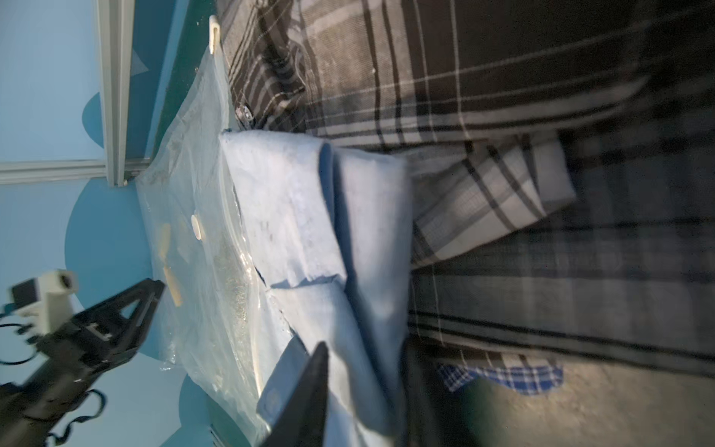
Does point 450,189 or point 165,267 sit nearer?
point 450,189

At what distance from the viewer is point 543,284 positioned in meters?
0.08

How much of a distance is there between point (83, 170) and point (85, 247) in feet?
0.61

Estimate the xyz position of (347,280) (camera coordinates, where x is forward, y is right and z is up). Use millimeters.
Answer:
(92, -4, -19)

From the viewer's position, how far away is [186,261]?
0.51 metres

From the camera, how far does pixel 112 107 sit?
0.43 metres

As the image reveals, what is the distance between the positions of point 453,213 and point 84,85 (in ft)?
2.15

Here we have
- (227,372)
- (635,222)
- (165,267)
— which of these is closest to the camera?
(635,222)

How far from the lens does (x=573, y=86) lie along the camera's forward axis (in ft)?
0.20

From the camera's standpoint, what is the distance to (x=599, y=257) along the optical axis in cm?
7.1

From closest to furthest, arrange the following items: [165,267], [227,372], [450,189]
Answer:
[450,189], [227,372], [165,267]

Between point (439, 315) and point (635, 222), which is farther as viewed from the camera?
point (439, 315)

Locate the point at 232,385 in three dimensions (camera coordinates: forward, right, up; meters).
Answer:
(0.422, -0.205, -0.247)

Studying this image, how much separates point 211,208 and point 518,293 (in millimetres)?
362

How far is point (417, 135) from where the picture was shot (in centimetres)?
8.8

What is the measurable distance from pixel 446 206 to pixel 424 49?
0.05 m

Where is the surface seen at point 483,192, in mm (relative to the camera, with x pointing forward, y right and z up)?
(84, 41, 10)

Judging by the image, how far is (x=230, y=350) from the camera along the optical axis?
15.57 inches

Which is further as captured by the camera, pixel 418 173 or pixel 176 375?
pixel 176 375

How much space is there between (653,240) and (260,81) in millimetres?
169

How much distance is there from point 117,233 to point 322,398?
34.87 inches

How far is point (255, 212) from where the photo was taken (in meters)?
0.13

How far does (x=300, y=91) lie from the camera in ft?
0.41
